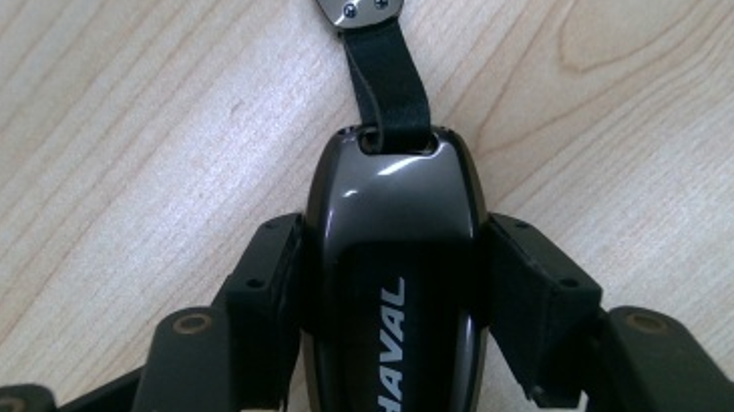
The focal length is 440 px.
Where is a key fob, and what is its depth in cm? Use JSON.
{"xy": [397, 216], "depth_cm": 8.0}
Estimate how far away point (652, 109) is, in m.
0.102
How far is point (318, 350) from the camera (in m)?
0.085
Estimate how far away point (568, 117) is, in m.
0.102
